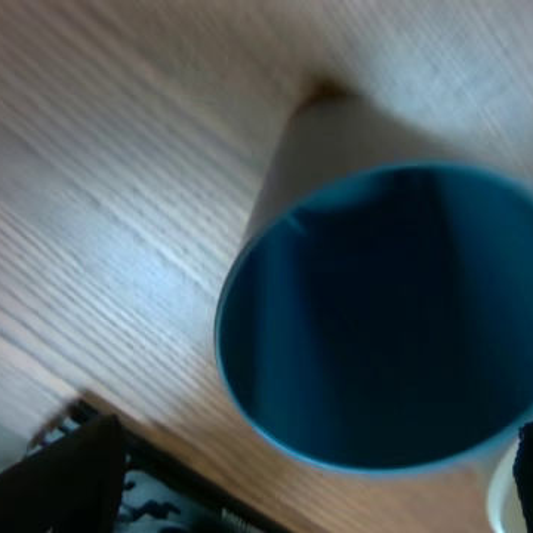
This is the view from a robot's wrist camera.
- Give the straight-line distance between the dark blue cup and the tool tip. (Unit: inches)
- About 3.6 inches.
